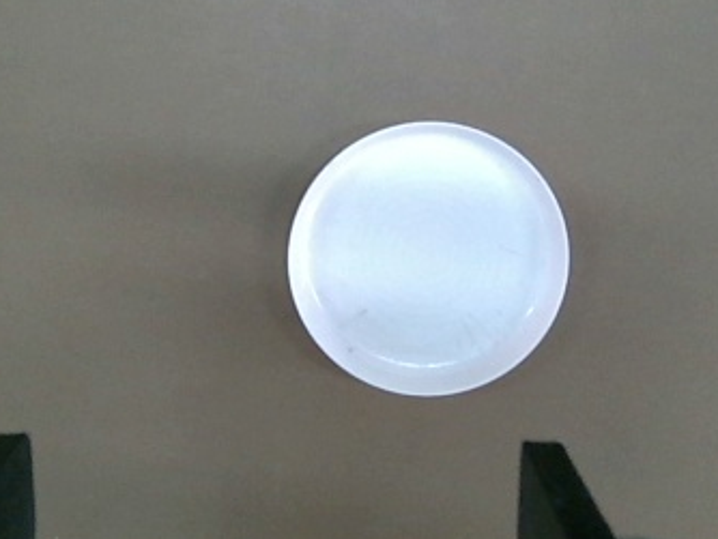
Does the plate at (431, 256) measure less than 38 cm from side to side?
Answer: Yes.
